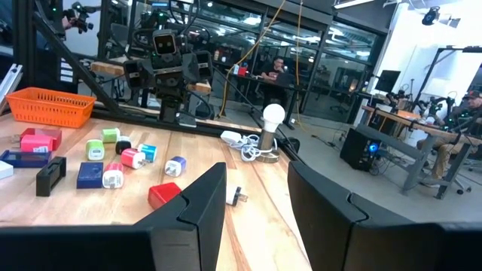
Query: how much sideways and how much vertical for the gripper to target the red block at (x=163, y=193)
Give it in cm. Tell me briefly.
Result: Shift 13.1 cm left and 16.3 cm down.
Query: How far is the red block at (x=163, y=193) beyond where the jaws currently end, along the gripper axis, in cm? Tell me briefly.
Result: 23.1 cm or so.
